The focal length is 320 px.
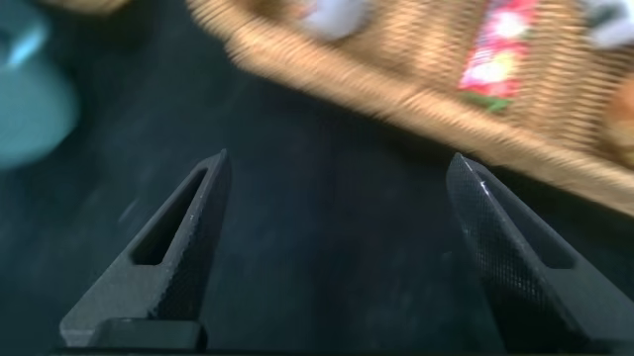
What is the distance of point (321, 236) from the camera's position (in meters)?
0.238

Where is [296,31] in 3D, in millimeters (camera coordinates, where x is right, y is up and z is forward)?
(-14, 112, 239)

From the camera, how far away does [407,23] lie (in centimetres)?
23.4

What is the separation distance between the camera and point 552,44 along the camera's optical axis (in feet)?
0.747

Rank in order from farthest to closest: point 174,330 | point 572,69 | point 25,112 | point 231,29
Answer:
point 572,69
point 25,112
point 231,29
point 174,330

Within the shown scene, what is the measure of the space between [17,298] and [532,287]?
0.350 m

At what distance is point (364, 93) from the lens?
20.3 cm

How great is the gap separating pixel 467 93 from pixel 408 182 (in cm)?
7.8

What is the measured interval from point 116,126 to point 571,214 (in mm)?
347

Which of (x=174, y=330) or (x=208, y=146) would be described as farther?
(x=208, y=146)

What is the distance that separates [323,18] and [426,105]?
95 millimetres

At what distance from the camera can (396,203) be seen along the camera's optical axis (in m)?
0.232

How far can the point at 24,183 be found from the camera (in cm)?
25.5

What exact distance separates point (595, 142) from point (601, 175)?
0.075 meters

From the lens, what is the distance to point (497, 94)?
230mm

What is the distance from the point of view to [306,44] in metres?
0.173

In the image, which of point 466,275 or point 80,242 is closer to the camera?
point 466,275

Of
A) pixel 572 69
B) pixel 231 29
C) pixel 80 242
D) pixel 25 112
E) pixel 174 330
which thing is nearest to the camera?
pixel 174 330

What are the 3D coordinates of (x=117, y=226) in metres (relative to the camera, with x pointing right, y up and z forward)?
(-0.155, -0.036, 0.251)

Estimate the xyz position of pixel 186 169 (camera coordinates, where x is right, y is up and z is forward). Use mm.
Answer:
(-98, 9, 246)

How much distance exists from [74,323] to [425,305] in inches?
8.59

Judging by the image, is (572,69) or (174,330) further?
(572,69)

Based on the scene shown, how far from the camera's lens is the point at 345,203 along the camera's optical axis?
23.6 cm
